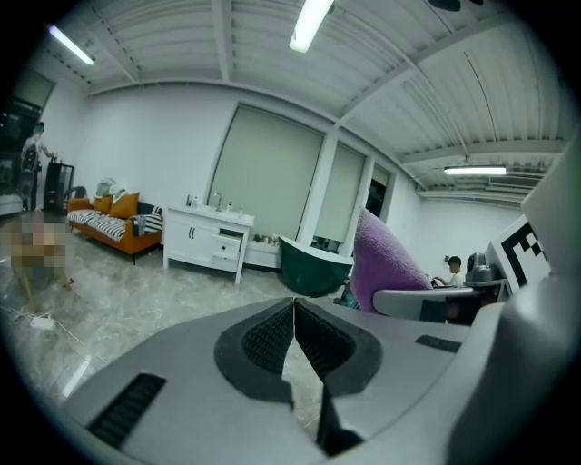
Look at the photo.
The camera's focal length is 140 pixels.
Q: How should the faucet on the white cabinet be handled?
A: Gently, without forcing or pulling it.
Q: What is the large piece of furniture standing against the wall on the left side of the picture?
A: It is an orange-brown sofa with cushions and a striped cover on it.
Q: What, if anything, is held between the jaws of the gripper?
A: Nothing; the gripper is empty.
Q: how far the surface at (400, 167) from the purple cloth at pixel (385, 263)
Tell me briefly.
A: About 361 centimetres.
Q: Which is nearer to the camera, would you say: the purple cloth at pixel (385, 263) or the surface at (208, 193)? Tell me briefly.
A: Going with the purple cloth at pixel (385, 263).
